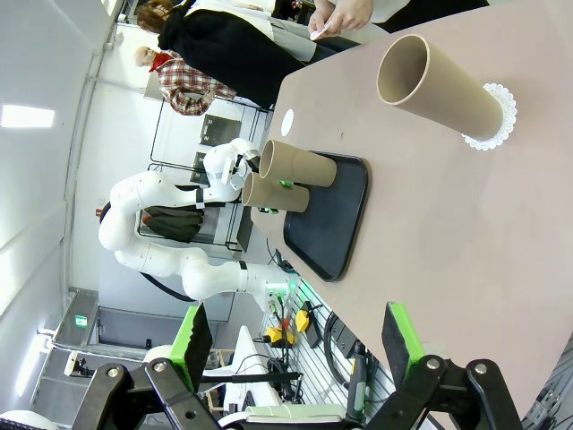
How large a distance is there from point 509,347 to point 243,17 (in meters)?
2.120

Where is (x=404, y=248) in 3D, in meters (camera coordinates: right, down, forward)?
(0.182, 0.037, 0.489)

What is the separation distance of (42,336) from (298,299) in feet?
11.911

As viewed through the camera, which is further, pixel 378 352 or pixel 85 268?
pixel 85 268

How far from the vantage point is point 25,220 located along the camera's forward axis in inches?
98.49

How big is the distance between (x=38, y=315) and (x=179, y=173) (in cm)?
265.7

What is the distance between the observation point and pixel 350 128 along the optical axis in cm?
69.2

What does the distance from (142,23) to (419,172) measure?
2119 mm

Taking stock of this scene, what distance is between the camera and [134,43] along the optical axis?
3.595 m

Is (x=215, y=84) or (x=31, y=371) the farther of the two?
(x=31, y=371)

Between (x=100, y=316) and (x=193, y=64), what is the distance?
4398 millimetres

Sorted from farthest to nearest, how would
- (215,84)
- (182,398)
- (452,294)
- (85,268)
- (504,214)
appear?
(85,268) → (215,84) → (452,294) → (504,214) → (182,398)

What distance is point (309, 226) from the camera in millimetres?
808

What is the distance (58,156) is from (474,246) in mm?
4147

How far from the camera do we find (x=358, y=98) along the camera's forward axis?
2.206 ft

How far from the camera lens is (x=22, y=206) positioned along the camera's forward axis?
240.3cm

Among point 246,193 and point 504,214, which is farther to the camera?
point 246,193

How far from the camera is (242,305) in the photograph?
13.766 feet

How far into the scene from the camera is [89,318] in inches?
153.03

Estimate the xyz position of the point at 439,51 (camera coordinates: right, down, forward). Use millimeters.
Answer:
(156, -180, 277)

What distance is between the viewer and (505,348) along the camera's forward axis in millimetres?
294

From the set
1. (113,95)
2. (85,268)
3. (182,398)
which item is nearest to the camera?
(182,398)

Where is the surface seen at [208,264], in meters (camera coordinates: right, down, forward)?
(-0.278, 0.135, 1.090)
